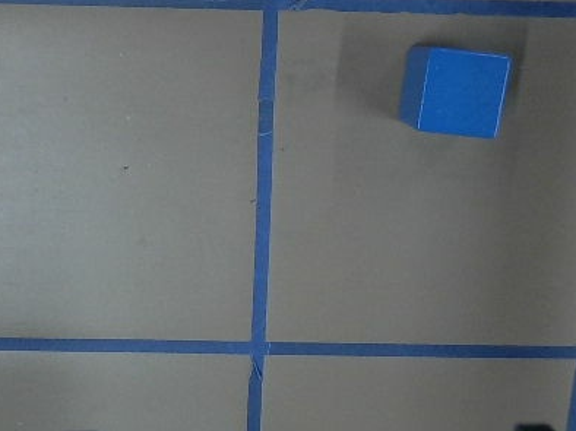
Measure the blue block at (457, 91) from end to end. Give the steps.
Real size: about 6.2 cm
Edge pixels: (403, 86), (504, 97)
Size in pixels = sqrt((504 - 403)^2 + (97 - 86)^2) = 102 px
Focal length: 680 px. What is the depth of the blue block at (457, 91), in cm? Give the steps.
Depth = focal length * real size / size in pixels = 680 * 6.2 / 102 = 41.3 cm
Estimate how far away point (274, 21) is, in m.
0.439
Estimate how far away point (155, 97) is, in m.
0.448
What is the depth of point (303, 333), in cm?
49.0
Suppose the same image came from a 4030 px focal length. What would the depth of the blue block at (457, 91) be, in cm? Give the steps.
Depth = focal length * real size / size in pixels = 4030 * 6.2 / 102 = 245.0 cm
